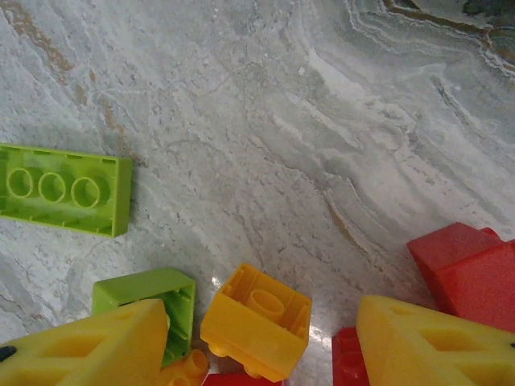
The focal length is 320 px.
(1) How far is the tilted orange brick from where the fingertips are?
Solution: 0.6 cm
